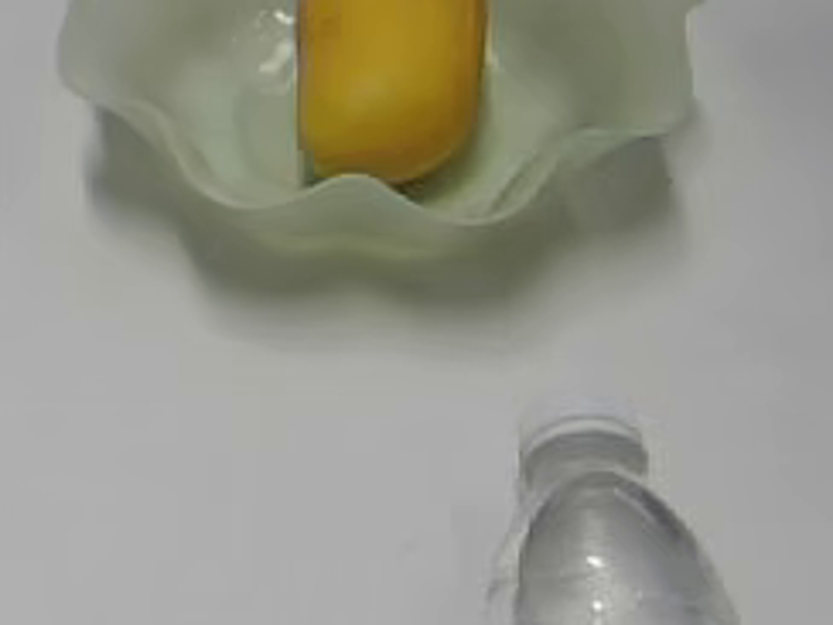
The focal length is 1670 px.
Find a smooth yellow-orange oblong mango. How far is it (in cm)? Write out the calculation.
Position in the image: (394, 18)
Endpoints: (298, 52), (483, 52)
Apparent span = 483 − 298 = 185 px
Actual span ≈ 5.9 cm
Depth = focal length × actual span ÷ apparent span = 1670 × 5.9 ÷ 185 = 53.3 cm
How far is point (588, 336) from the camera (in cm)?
50.9
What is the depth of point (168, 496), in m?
0.47
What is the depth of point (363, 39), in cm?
53.4
